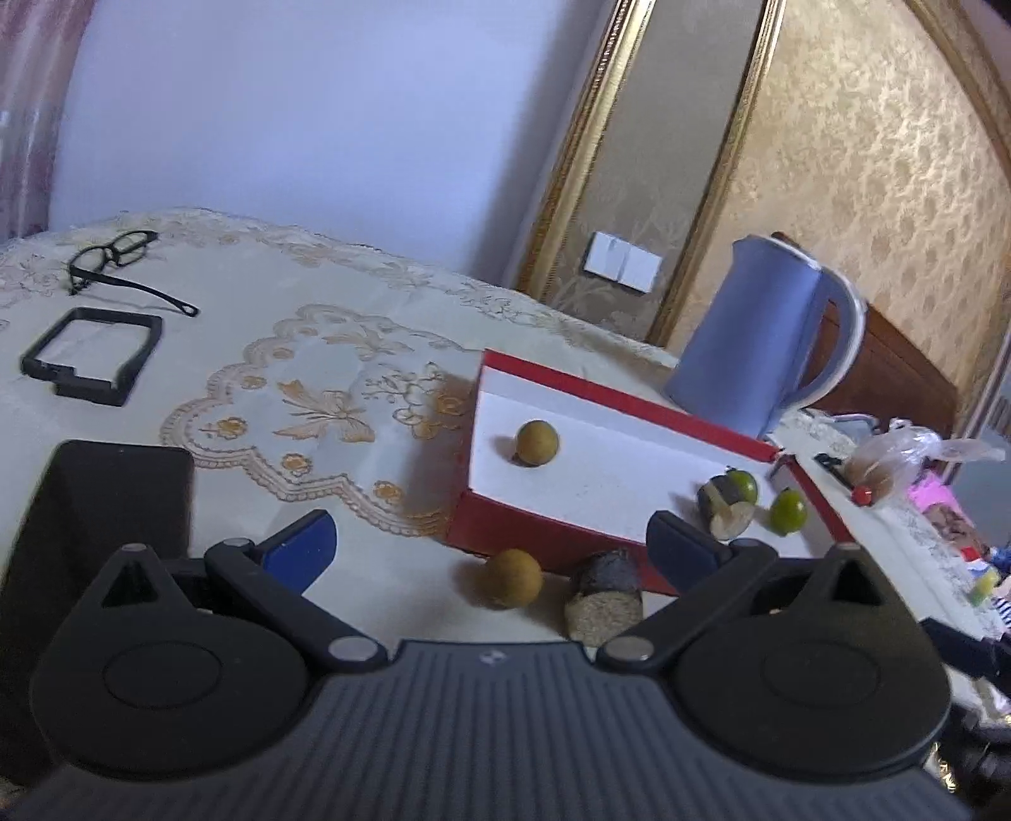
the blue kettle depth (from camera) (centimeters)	46
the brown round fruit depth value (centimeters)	19
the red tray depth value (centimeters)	21
